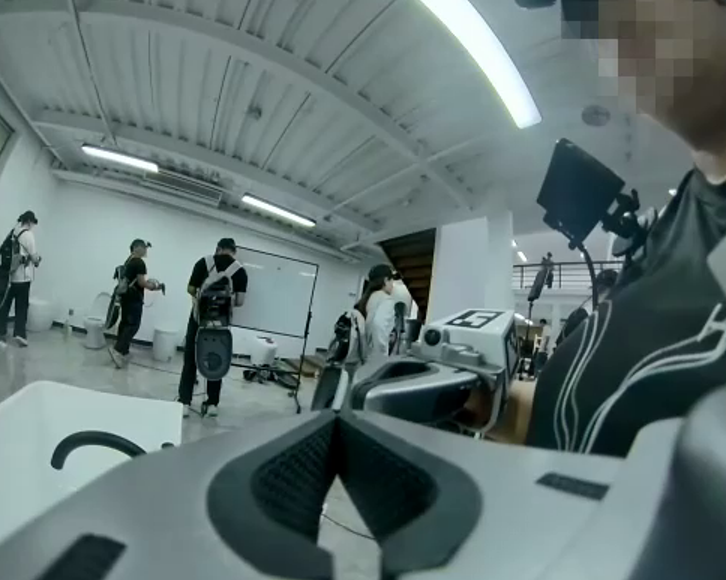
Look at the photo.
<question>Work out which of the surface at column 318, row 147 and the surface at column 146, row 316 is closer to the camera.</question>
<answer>the surface at column 318, row 147</answer>
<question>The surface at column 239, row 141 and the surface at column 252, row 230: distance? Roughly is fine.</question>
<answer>approx. 1.9 m</answer>
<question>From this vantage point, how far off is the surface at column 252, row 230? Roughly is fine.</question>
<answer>approx. 3.8 m</answer>
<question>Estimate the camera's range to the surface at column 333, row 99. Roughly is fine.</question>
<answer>approx. 1.4 m</answer>
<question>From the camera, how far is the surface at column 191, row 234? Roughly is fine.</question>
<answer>approx. 3.1 m</answer>
